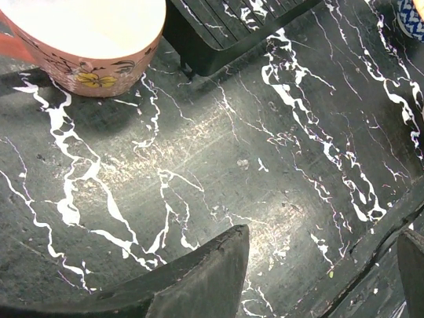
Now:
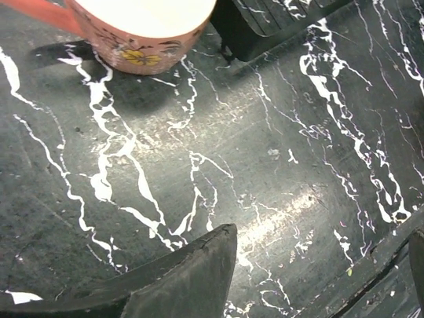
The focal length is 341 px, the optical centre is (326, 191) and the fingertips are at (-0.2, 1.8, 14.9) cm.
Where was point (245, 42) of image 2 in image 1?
[203, 57]
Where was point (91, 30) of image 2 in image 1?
[41, 56]
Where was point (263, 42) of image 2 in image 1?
[221, 56]
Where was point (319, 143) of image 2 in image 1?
[288, 149]
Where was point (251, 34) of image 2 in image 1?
[207, 49]
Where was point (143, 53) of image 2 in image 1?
[97, 74]
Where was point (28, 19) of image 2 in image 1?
out of view
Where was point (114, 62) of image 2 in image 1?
[71, 87]
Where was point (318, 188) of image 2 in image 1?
[291, 194]
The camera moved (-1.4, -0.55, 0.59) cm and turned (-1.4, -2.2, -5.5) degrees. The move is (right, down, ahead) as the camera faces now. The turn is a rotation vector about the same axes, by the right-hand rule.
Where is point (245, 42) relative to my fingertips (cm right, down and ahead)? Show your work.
Match in image 1: (203, 57)
Lens distortion: small
With the camera's turn undone = (203, 57) rotated by (1.4, 2.2, 5.5) degrees = (230, 38)
Disparity in x = 230 − 245 = -15 px
Pixels from centre = 230 − 326 = -96 px
Depth = (focal length × move right − pixels from centre × move ahead) ÷ disparity = (341 × (-1.4) − (-96) × 0.59) ÷ (-15) = (-477.4 − (-56.64)) ÷ (-15) = -420.76 ÷ (-15) = 28.1 cm
Right of the camera ≈ -6.8 cm
Down from the camera ≈ -12.3 cm
From the fingertips = (right, down, depth) − fingertips = (-6.8, -12.3, 28.1) − (-0.2, 1.8, 14.9) = (-6.6, -14.1, 13.2) cm
If I closed now, would that point be between the fingertips? no
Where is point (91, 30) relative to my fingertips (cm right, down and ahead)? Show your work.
Match in image 1: (41, 56)
Lens distortion: small
With the camera's turn undone = (41, 56) rotated by (1.4, 2.2, 5.5) degrees = (74, 25)
Disparity in x = 74 − 91 = -17 px
Pixels from centre = 74 − 326 = -252 px
Depth = (focal length × move right − pixels from centre × move ahead) ÷ disparity = (341 × (-1.4) − (-252) × 0.59) ÷ (-17) = (-477.4 − (-148.68)) ÷ (-17) = -328.72 ÷ (-17) = 19.3 cm
Right of the camera ≈ -13.6 cm
Down from the camera ≈ -9.3 cm
From the fingertips = (right, down, depth) − fingertips = (-13.6, -9.3, 19.3) − (-0.2, 1.8, 14.9) = (-13.4, -11.1, 4.4) cm
If I closed now, would that point be between the fingertips? no
